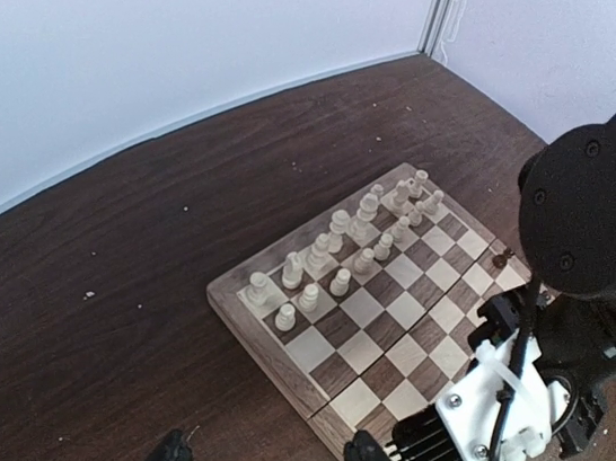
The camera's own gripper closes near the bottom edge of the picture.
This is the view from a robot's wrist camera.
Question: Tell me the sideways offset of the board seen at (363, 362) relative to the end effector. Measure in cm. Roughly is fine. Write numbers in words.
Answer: Eight centimetres right.

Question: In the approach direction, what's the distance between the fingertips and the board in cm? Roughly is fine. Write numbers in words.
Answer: Seventeen centimetres.

